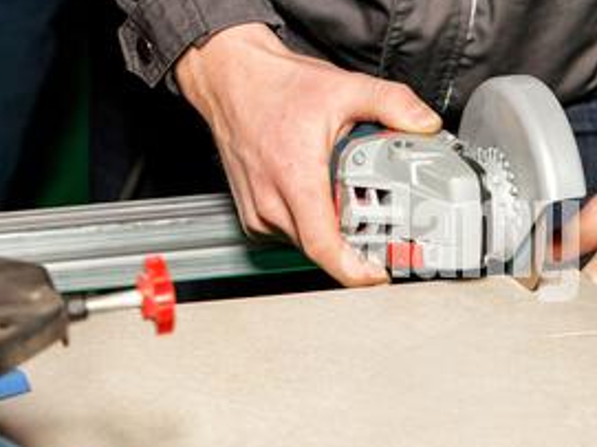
Judge whether point [294, 344] lies more than 0.7 m away from the camera.
A) No
B) Yes
Answer: B
At what distance from the camera does the grey blade cover appear?
A) 2.43 m
B) 1.42 m
Answer: B
Please tell me whether point [346, 84] or point [388, 428] is farther from the camera.
A) point [346, 84]
B) point [388, 428]
Answer: A
Can you tell how far the power tool seen at [463, 186] is from the camera?
A) 0.69 m
B) 0.34 m
C) 1.40 m
Answer: C
